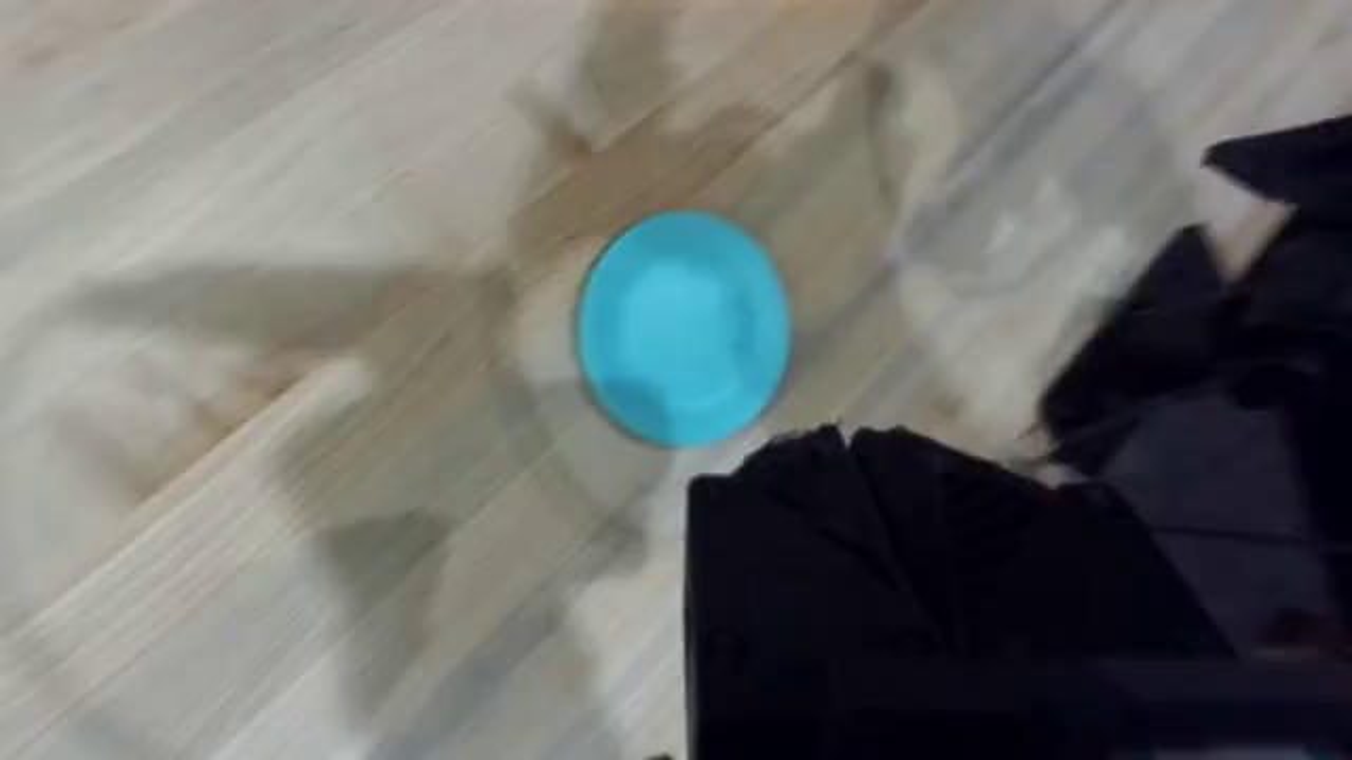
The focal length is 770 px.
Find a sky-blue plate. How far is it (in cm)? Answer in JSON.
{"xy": [683, 313], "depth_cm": 38.5}
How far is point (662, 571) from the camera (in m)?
0.386
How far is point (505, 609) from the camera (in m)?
0.352
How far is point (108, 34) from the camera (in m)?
0.290
